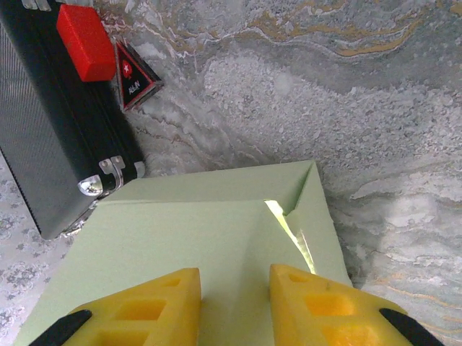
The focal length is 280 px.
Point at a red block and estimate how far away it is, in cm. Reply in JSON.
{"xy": [81, 29], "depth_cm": 24.8}
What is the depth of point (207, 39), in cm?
18.7
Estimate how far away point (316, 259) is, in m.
0.132
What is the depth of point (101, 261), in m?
0.146
